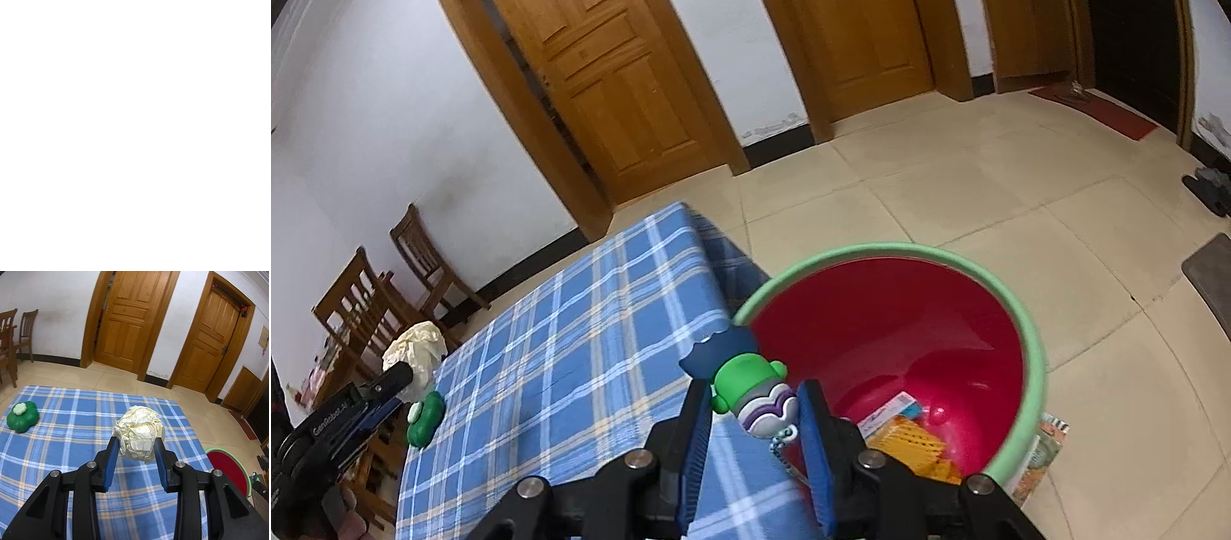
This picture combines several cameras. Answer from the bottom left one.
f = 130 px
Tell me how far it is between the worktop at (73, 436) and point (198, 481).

25.1 cm

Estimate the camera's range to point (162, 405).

42.0 cm

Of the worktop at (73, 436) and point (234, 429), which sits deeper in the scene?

point (234, 429)

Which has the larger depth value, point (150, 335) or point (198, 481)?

point (150, 335)

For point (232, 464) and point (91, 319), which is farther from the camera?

point (91, 319)

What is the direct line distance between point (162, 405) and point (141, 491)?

28.8 cm

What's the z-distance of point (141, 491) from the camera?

18.8 cm

